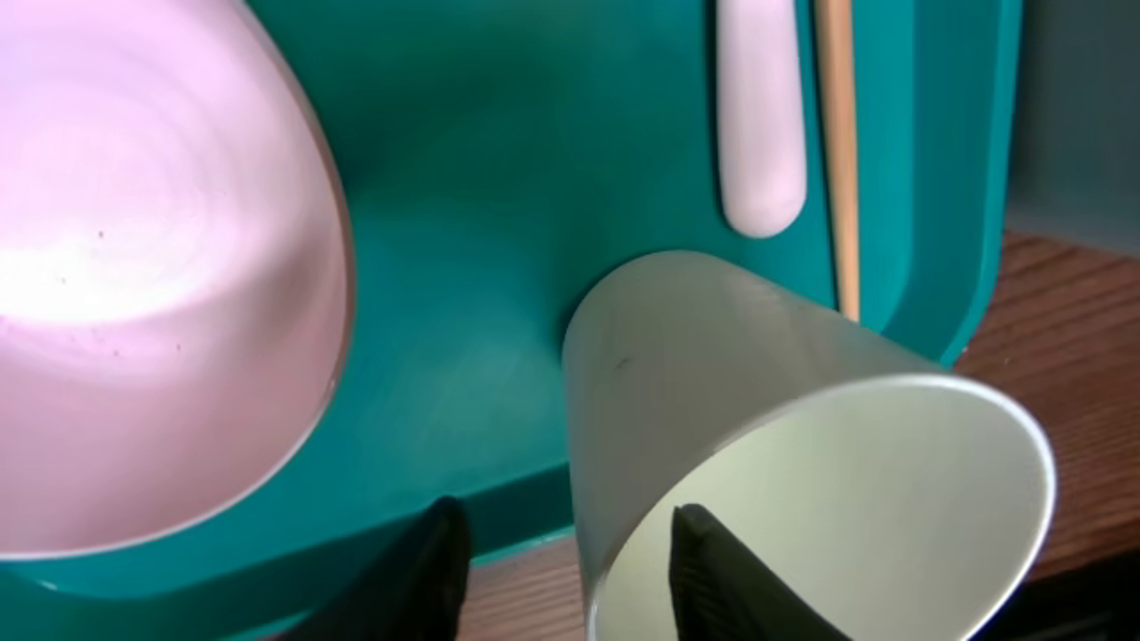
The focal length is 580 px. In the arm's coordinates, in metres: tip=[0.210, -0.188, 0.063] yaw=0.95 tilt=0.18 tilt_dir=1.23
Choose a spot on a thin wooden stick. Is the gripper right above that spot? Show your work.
Thin wooden stick: pixel (841, 104)
Going straight down, the gripper lands at: (566, 527)
Offset right in the image ≈ 0.078 m
Offset up in the image ≈ 0.062 m
Image right, in the arm's axes = (cos(yaw), sin(yaw)) = (cos(0.95), sin(0.95)) = (0.582, 0.813)
Image up, in the arm's axes = (-sin(yaw), cos(yaw)) = (-0.813, 0.582)
Move = offset right * image right + offset up * image up = 0.078 * (0.582, 0.813) + 0.062 * (-0.813, 0.582) = (-0.005, 0.099) m
Target = tip + move = (0.210, -0.188) + (-0.005, 0.099) = (0.205, -0.089) m
Length of the move = sqrt((-0.005)^2 + 0.099^2) = 0.099 m
Lined up (within 0.02 m)? 0.099 >= 0.02, so no
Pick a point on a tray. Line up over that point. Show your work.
Tray: pixel (512, 109)
Going straight down, the gripper lands at: (566, 527)
Offset right in the image ≈ -0.002 m
Offset up in the image ≈ 0.060 m
Image right, in the arm's axes = (cos(yaw), sin(yaw)) = (cos(0.95), sin(0.95)) = (0.582, 0.813)
Image up, in the arm's axes = (-sin(yaw), cos(yaw)) = (-0.813, 0.582)
Move = offset right * image right + offset up * image up = -0.002 * (0.582, 0.813) + 0.060 * (-0.813, 0.582) = (-0.050, 0.033) m
Target = tip + move = (0.210, -0.188) + (-0.050, 0.033) = (0.160, -0.155) m
Length of the move = sqrt((-0.050)^2 + 0.033^2) = 0.060 m
Lined up before the move (within 0.02 m)? 0.060 >= 0.02, so no
